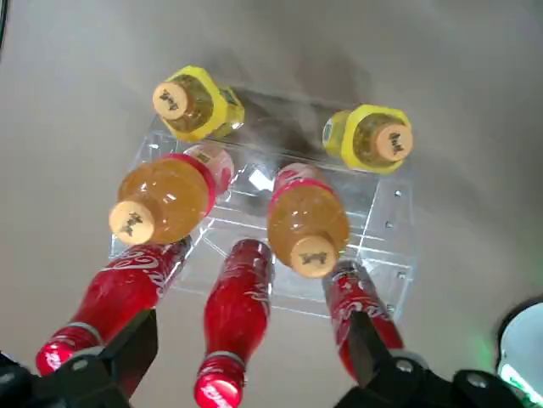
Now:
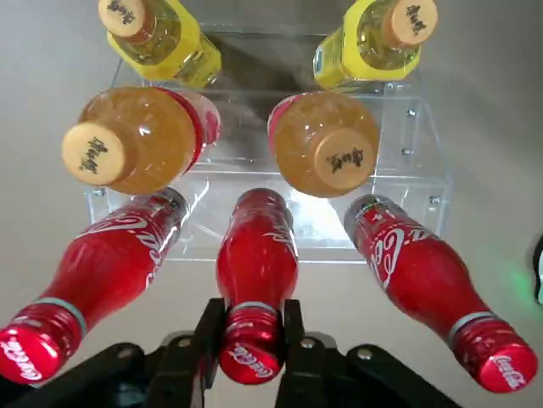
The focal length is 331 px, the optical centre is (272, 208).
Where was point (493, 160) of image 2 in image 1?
[472, 239]
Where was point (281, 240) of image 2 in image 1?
[258, 298]
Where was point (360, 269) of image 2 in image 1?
hidden
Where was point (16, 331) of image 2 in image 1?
[56, 347]
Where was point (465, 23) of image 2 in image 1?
[461, 119]
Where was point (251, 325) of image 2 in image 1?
[222, 371]
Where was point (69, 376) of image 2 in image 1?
on the gripper
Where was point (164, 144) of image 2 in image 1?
[183, 210]
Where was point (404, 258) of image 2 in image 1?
hidden
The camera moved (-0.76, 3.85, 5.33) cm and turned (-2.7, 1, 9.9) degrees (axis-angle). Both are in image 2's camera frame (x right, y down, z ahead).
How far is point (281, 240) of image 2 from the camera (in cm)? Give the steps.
In image 1: (258, 298)
Lens distortion: small
With the camera's turn undone = (258, 298) rotated by (2.7, -1, -9.9) degrees = (267, 283)
Shift in y = 283 - 240 = 43 px
Pixels from centre = 283 - 208 = 75 px
Depth = (focal length × move down - pixels from centre × move ahead) / shift = (331 × 3.85 - 75 × 5.33) / 43 = (1274.35 - 399.75) / 43 = 874.6 / 43 = 20.3 cm
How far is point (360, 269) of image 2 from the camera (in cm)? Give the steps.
In image 1: hidden, so can't triangulate
Depth by eye ≈ 49.9 cm
